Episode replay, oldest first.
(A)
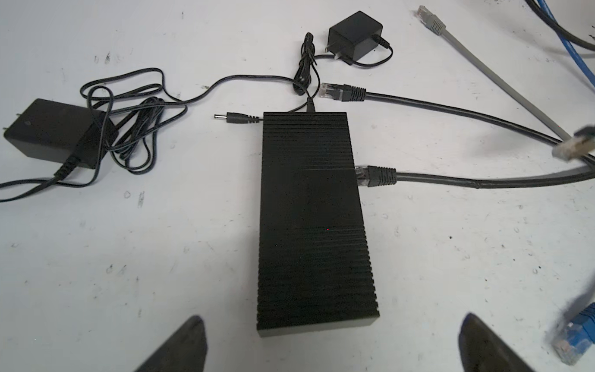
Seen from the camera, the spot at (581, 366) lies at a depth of 16.9 centimetres.
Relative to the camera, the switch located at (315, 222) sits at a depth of 18.4 centimetres.
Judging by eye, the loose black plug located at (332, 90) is 26.3 centimetres from the camera.
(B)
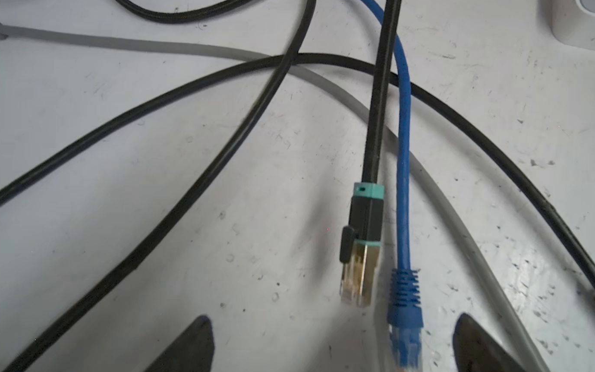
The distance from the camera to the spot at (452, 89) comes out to 16.8 centimetres.
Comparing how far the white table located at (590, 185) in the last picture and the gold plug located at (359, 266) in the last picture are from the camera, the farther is the white table.
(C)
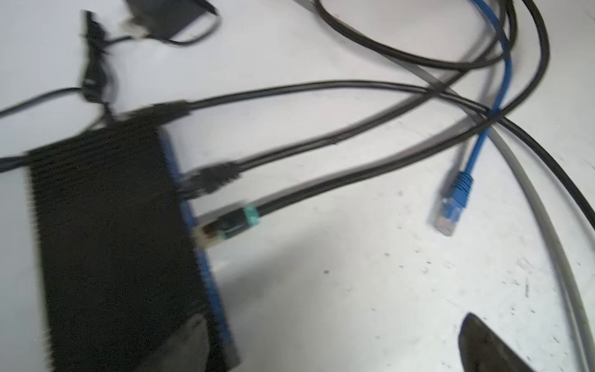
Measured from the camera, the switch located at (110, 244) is 15.8 centimetres away.
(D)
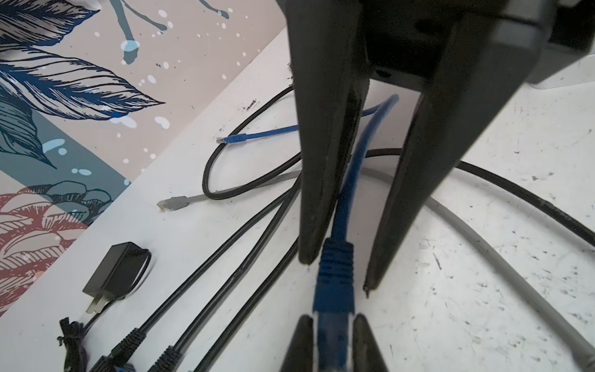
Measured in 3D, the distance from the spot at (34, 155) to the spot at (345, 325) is 56.3 centimetres.
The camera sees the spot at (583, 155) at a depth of 17.3 centimetres.
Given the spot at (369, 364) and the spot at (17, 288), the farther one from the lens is the spot at (17, 288).
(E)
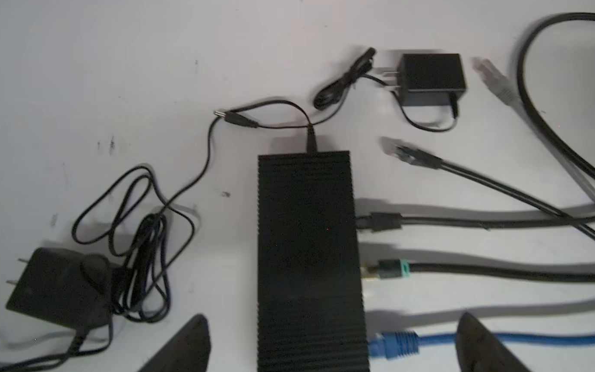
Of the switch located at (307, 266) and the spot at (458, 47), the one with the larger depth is the spot at (458, 47).
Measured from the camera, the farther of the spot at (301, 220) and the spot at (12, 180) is the spot at (12, 180).
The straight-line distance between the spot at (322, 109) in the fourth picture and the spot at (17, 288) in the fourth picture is 59.1 centimetres.
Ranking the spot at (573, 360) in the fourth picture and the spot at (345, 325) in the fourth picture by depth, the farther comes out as the spot at (573, 360) in the fourth picture.
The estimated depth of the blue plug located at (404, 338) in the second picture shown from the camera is 12.2 centimetres.
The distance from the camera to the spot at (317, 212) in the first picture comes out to 18.7 centimetres.
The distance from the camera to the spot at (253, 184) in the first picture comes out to 22.7 centimetres.
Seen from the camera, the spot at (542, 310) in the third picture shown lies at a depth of 17.0 centimetres.
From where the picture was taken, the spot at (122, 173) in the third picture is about 17.2 centimetres away.
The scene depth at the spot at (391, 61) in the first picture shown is 29.8 centimetres.
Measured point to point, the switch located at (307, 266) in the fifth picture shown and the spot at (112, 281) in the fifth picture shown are 12.3 centimetres apart.
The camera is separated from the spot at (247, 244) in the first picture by 20.5 centimetres.
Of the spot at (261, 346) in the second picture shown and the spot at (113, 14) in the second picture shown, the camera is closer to the spot at (261, 346) in the second picture shown.
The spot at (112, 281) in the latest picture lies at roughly 20.2 centimetres from the camera.
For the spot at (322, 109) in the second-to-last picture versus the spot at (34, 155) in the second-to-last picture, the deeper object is the spot at (34, 155) in the second-to-last picture.
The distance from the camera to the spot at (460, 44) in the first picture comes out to 30.6 centimetres.
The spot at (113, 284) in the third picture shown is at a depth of 15.2 centimetres.
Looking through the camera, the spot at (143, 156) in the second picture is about 17.9 centimetres away.
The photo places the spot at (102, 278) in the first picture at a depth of 19.6 centimetres.
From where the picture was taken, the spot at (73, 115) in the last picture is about 25.4 centimetres away.
